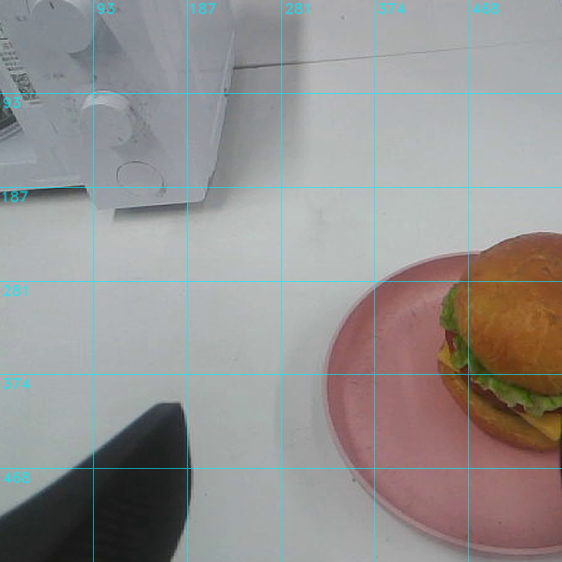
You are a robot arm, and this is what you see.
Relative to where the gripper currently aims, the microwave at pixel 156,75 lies fourteen centimetres left and five centimetres up.
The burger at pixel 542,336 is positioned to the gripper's right.
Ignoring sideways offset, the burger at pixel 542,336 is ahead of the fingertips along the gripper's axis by nineteen centimetres.
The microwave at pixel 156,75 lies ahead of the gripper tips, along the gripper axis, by thirty-seven centimetres.
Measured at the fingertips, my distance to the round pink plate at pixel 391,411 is twenty-eight centimetres.
